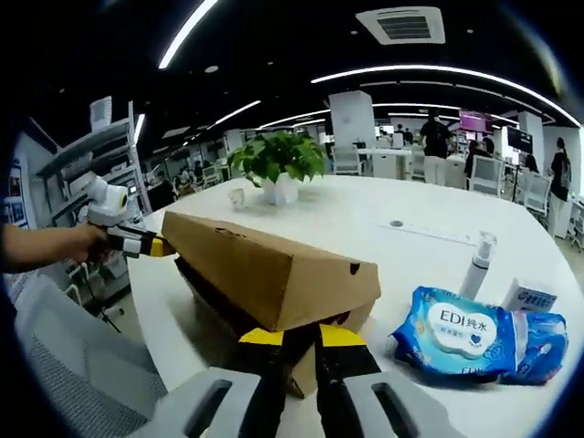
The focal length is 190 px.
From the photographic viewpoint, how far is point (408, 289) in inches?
10.90

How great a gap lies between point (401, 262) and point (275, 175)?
17.91 inches

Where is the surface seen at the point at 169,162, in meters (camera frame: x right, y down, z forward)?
(-4.260, -2.321, 4.871)

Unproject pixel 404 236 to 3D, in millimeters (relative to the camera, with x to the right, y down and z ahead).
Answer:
(251, 5, 423)

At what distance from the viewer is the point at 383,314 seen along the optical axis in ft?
0.806

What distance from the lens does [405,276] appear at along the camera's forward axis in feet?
1.005

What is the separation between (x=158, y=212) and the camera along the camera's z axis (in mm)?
1171

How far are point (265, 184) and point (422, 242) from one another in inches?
23.51

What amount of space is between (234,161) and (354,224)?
0.487 meters

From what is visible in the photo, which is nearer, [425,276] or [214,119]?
[425,276]

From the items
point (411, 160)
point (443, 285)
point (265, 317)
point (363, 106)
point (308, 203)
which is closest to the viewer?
point (265, 317)

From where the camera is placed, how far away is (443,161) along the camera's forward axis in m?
1.957

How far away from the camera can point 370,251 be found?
1.294 ft

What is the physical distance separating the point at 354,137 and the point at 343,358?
5853 millimetres

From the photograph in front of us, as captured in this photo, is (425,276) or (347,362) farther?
(425,276)

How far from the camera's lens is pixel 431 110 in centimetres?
178.3

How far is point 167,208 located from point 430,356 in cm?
158.6

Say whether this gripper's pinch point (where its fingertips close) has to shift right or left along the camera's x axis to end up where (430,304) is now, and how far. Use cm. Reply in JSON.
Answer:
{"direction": "right", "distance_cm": 15.9}

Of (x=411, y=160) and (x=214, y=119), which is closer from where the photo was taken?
(x=411, y=160)

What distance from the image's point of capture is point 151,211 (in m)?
1.573

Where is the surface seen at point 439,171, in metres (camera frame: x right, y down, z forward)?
(1.894, -0.871, 2.052)

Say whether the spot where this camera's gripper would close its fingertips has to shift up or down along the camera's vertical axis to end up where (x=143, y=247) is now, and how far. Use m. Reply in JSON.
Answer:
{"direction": "up", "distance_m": 0.035}

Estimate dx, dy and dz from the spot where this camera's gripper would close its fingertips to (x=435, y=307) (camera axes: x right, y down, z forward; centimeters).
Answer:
(16.4, 3.9, 6.7)

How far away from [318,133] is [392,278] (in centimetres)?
610.3

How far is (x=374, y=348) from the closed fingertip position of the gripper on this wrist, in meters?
0.139

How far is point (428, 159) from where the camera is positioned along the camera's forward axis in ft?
6.876

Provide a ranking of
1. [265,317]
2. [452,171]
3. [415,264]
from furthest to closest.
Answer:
1. [452,171]
2. [415,264]
3. [265,317]
